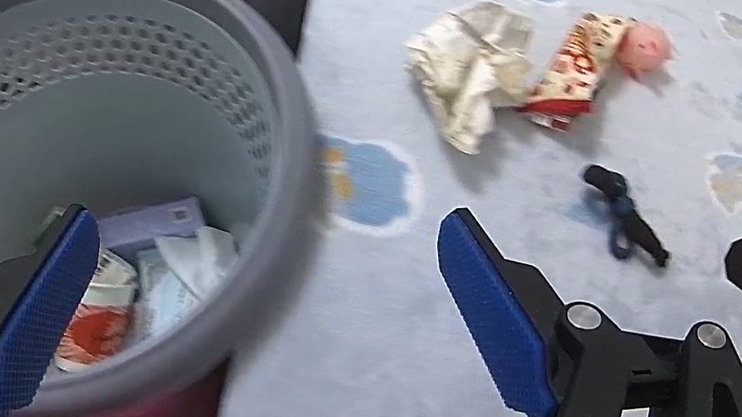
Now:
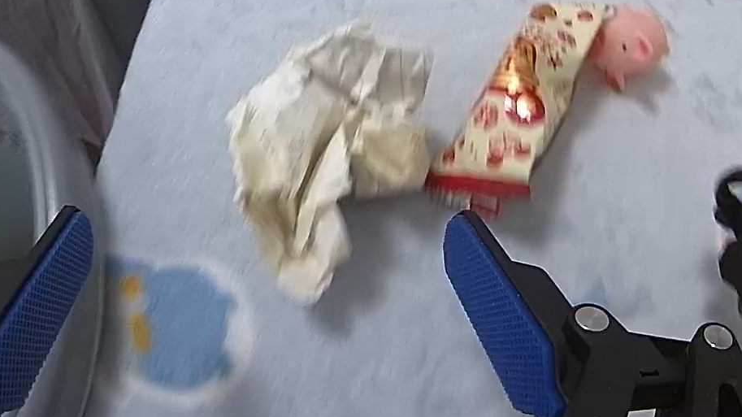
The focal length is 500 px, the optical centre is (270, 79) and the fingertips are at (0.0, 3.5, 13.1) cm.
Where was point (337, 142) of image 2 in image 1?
[481, 63]
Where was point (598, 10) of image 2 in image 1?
[625, 20]
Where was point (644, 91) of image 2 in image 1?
[653, 83]
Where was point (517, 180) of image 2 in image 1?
[583, 99]
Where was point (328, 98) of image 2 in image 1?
[471, 40]
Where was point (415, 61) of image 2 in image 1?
[528, 23]
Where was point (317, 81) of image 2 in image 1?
[465, 29]
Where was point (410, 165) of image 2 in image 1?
[522, 86]
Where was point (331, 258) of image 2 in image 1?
[482, 129]
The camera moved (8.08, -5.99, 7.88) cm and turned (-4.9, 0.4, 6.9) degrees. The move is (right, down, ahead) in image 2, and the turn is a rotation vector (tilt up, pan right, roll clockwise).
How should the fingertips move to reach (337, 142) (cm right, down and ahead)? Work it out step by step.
Same point in image 1: (481, 63)
Lens distortion: small
With the camera's turn undone = (481, 63) rotated by (4.9, -0.4, -6.9) degrees = (473, -5)
Disparity in y = -5 - 142 = -147 px
Pixels from centre = -5 - 79 = -84 px
Depth = (focal length * move down - pixels from centre * move ahead) / disparity = (500 * (-5.99) - (-84) * 7.88) / (-147) = (-2995 - (-661.92)) / (-147) = -2333.08 / (-147) = 15.9 cm
Right of the camera = (x - centre x) * depth / focal length = (337 - 270) * 15.9 / 500 = 2.1 cm
Down from the camera = (y - centre y) * depth / focal length = (142 - 79) * 15.9 / 500 = 2.0 cm
From the fingertips = (right, down, depth) - fingertips = (2.1, 2.0, 15.9) - (0.0, 3.5, 13.1) = (2.1, -1.5, 2.8) cm
Is that point where the fingertips would close? no
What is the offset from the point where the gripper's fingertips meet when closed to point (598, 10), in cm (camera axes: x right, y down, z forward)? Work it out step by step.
Same point in image 1: (625, 20)
Lens distortion: too large to triangulate
Depth by eye ≈ 18.8 cm
Right of the camera ≈ 14.8 cm
Down from the camera ≈ -3.1 cm
From the fingertips = (right, down, depth) - fingertips = (14.8, -3.1, 18.8) - (0.0, 3.5, 13.1) = (14.8, -6.6, 5.7) cm
Is that point where the fingertips would close? no
